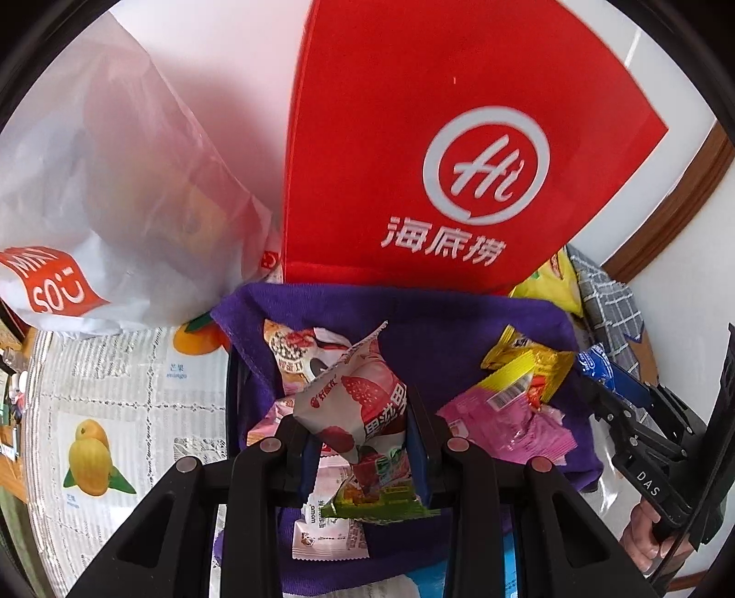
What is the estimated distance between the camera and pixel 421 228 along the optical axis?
177 mm

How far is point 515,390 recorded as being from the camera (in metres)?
0.168

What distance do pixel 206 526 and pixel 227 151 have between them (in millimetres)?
258

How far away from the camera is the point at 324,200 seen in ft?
0.490

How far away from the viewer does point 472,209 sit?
0.161 meters

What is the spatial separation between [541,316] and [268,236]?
29.6 centimetres

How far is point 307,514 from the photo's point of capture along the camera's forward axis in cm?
14.0

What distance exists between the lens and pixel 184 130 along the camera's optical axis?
0.112 m

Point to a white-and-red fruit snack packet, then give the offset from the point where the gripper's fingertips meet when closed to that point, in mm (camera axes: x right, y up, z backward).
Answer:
(353, 400), offset (-3, 9, 40)

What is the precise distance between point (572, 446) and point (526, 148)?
8.60 inches

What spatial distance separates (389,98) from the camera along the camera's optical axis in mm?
97

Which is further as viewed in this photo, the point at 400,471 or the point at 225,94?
the point at 225,94

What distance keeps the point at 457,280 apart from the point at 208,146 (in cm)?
21.5

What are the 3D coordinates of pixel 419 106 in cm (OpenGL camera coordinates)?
(2.6, 9.8, -10.1)

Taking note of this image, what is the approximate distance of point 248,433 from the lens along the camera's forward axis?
5.99 inches

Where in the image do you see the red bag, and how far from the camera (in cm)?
(413,137), 11.7 cm

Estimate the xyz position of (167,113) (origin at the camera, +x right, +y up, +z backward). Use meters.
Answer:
(-0.105, 0.111, -0.094)

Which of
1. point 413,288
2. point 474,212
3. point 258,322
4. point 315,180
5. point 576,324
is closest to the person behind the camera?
point 315,180

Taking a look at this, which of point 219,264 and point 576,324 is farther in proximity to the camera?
point 576,324
